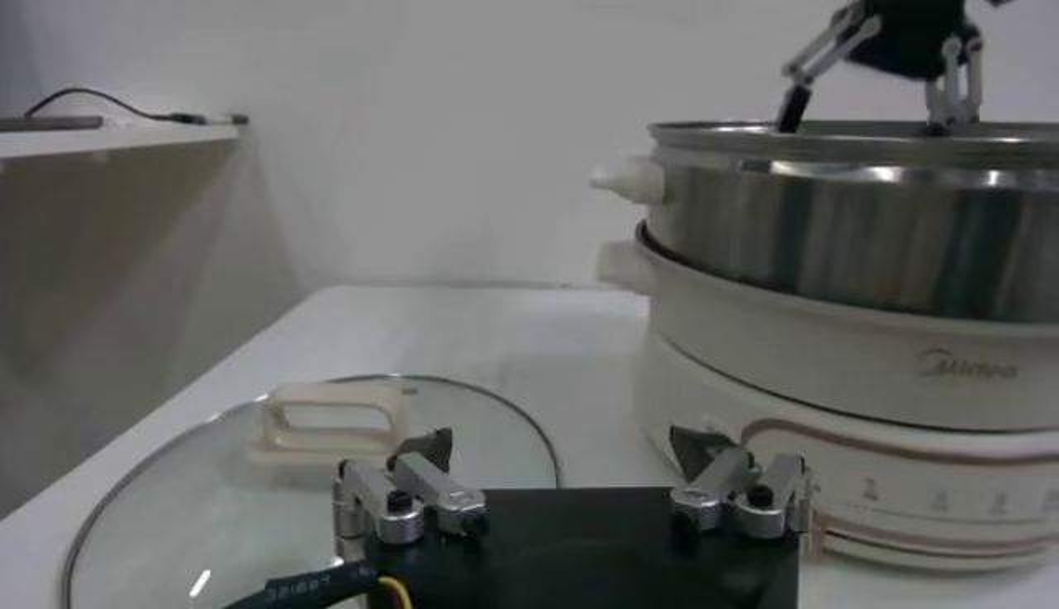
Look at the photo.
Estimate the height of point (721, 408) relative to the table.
Its height is 7.5 cm.

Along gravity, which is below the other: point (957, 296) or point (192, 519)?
Point (192, 519) is lower.

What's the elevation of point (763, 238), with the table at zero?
It's 17.6 cm up.

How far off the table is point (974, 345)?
It's 14.0 cm up.

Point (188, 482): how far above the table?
It's 0.0 cm up.

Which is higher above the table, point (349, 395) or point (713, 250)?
Point (713, 250) is higher.

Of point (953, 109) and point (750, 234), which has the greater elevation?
Point (953, 109) is higher.

